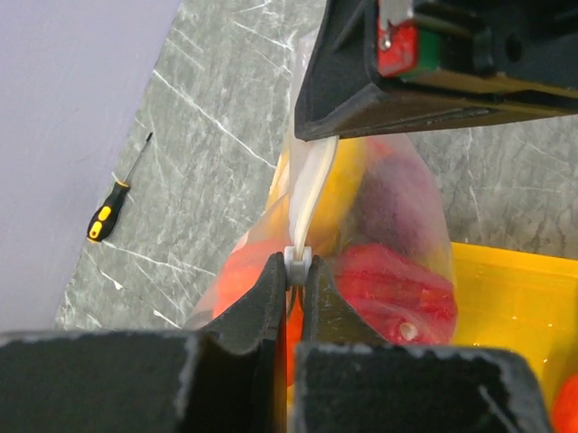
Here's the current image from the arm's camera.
Judging by depth only, is pixel column 49, row 203 nearer to the viewer than the zipper @ column 310, row 189?
=> no
Judging by depth only, is pixel column 125, row 207 nearer to the viewer than pixel column 247, row 227?
=> no
Judging by depth only, is pixel column 52, row 322 nearer to the viewer than pixel column 230, row 48?
=> no
Tell me how far into the scene pixel column 184, row 146 sits, measured from the camera.
=> Around 0.492 m.
